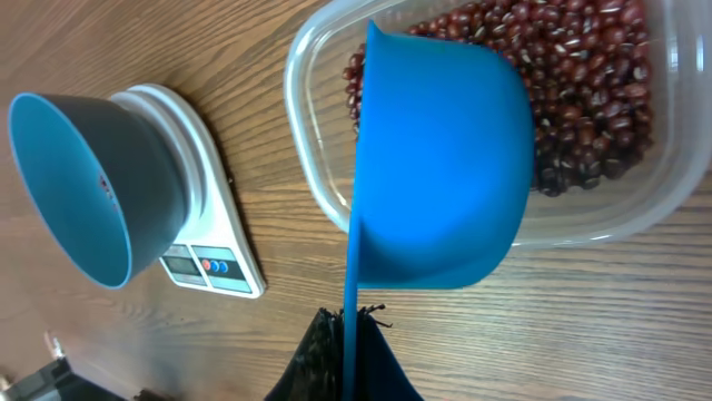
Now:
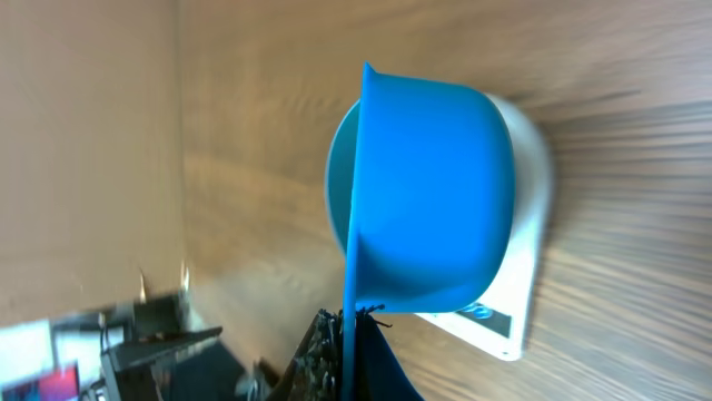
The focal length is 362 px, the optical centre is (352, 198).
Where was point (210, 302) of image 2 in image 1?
[84, 356]
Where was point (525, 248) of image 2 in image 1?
[220, 205]
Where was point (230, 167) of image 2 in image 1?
[37, 219]
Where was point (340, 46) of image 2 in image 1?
[56, 71]
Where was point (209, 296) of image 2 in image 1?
[81, 352]
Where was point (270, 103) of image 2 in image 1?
hidden
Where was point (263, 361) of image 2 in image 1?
[145, 391]
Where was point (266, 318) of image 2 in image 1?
[127, 350]
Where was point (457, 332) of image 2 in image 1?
[224, 294]
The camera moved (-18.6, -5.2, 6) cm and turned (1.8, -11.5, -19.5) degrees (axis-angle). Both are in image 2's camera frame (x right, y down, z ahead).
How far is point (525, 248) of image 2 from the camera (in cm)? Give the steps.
Match in image 1: (220, 205)
Lens distortion: small
With the camera's turn undone = (220, 205) rotated by (-1.8, 11.5, 19.5) degrees = (299, 185)
Shift in x = 299 - 525 = -226 px
Pixels from centre = 299 - 352 = -53 px
Depth = (focal length × move right - pixels from centre × move ahead) / shift = (362 × (-18.6) - (-53) × 6) / (-226) = (-6733.2 - (-318)) / (-226) = -6415.2 / (-226) = 28.4 cm
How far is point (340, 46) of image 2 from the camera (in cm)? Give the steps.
Match in image 1: (56, 71)
Lens distortion: small
With the camera's turn undone = (56, 71) rotated by (-1.8, 11.5, 19.5) degrees = (210, 29)
Shift in x = 210 - 340 = -130 px
Pixels from centre = 210 - 352 = -142 px
Depth = (focal length × move right - pixels from centre × move ahead) / shift = (362 × (-18.6) - (-142) × 6) / (-130) = (-6733.2 - (-852)) / (-130) = -5881.2 / (-130) = 45.2 cm
